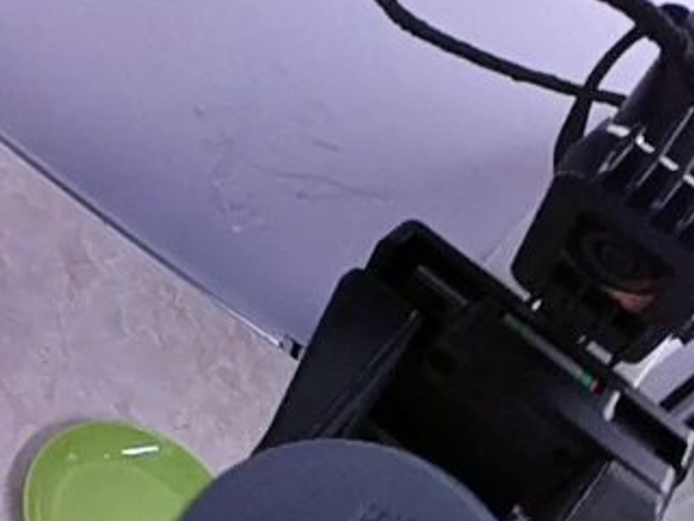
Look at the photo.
(1) So how far away from us is the surface at x=660, y=199 in this picture, in mm? Roughly is fine. Leave out the unit.
Solution: 116
(2) depth of the surface at x=33, y=204
Use mm. Roughly is fine. Leave out the unit.
Solution: 613
(3) How far back is the surface at x=277, y=119 relative to the surface at x=654, y=52, as seen by the camera, in mm? Roughly is fine. Leave out the unit.
Solution: 89
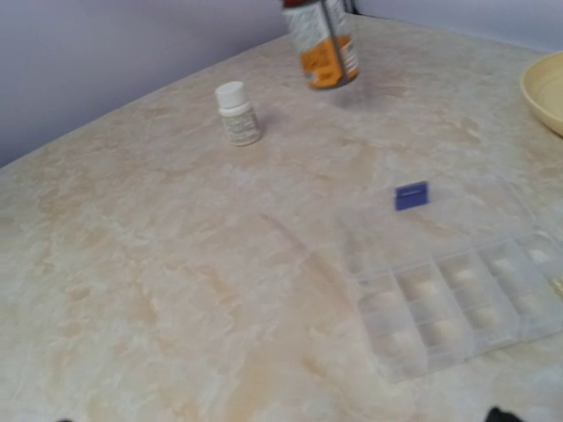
(4) So how far away from us is the surface at x=213, y=85 in this picture, in mm? Roughly is fine. Leave out the unit.
Solution: 624
(5) depth of the surface at x=557, y=209
Use mm. Roughly is fine. Leave out the unit.
Solution: 278
(6) How far back is the surface at x=369, y=192 relative to the surface at x=75, y=336, as seen by the camera, in mm? Roughly is fine. Leave out the unit.
Solution: 49
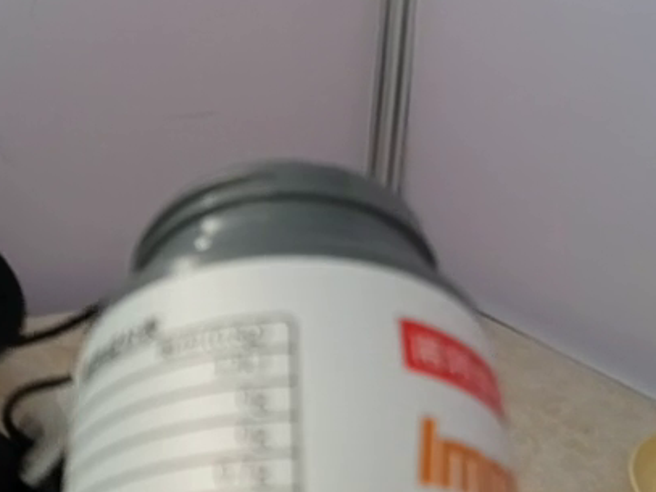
(7) So how far away from us is the surface at x=160, y=412 in this picture, in mm? Roughly is fine. Leave out the unit.
Solution: 73
(8) depth of the surface at x=0, y=216
Use mm. Roughly is fine. Leave out the unit.
Solution: 745
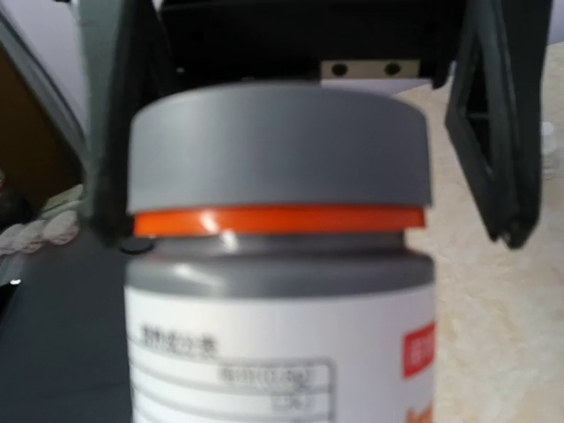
(9) So how far away from us is the surface at x=11, y=241 in this picture, in mm? Roughly is fine. Leave out the unit.
Solution: 730
(10) depth of the surface at x=523, y=22
Use mm. Roughly is fine. Leave out the unit.
Solution: 97
